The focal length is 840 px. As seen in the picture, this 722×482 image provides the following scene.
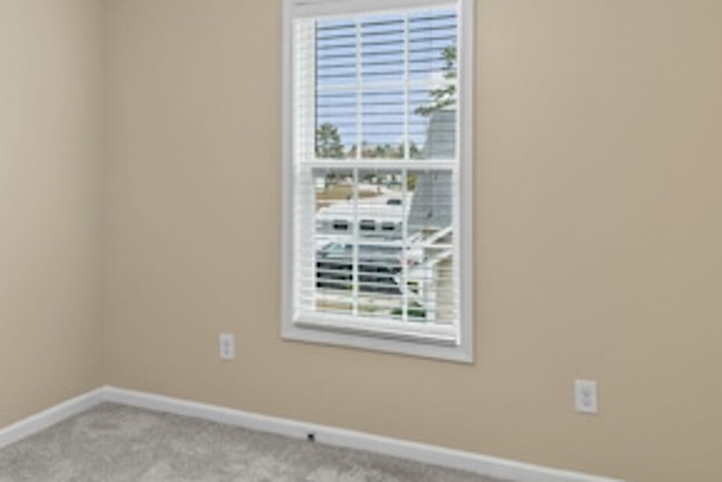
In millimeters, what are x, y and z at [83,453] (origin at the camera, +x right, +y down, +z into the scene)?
(-1217, 928, 3609)

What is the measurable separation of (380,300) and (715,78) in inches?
62.7

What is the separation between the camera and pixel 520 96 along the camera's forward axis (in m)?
3.52

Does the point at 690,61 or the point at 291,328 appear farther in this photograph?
the point at 291,328

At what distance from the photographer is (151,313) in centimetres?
425

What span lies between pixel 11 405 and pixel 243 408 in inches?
43.0

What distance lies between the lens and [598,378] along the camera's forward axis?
348 cm

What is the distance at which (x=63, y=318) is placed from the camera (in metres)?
4.04

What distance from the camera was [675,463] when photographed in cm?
340

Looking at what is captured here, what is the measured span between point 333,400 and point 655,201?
5.29 ft

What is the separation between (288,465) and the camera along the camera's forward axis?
11.9ft

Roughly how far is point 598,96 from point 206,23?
1.84m

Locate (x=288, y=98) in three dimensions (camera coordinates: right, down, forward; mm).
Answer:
(-346, -667, 3893)

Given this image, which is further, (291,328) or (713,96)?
(291,328)

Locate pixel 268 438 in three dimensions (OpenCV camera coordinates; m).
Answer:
(-0.44, 0.91, 3.96)

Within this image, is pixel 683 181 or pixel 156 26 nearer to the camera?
pixel 683 181

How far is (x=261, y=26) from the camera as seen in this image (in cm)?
391

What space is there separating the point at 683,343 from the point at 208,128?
2227mm

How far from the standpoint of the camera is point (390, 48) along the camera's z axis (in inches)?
148

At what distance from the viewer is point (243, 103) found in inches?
157

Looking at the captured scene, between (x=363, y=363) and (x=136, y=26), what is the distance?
2.03 meters
